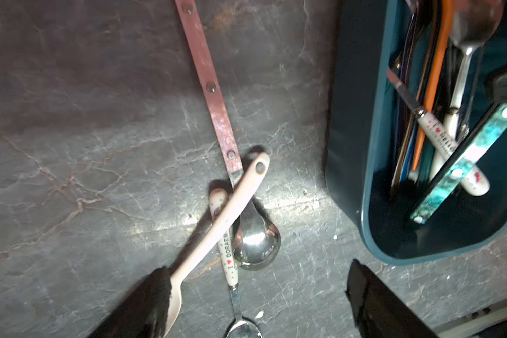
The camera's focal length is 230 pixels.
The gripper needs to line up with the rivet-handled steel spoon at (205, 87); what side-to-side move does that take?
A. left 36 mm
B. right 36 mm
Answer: A
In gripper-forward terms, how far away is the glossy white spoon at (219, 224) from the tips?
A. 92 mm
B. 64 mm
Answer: B
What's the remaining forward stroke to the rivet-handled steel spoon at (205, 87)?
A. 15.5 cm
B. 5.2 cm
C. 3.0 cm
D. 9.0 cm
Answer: D
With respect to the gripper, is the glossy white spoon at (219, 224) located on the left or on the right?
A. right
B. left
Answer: B
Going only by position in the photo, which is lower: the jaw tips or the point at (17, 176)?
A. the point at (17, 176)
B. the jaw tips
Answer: B
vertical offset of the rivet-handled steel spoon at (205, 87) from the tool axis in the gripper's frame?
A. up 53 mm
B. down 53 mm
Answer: A
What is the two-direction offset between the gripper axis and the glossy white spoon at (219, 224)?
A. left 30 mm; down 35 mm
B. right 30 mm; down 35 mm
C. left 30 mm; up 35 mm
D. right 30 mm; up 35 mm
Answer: A
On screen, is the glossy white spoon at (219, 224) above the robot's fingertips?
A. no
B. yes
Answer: B
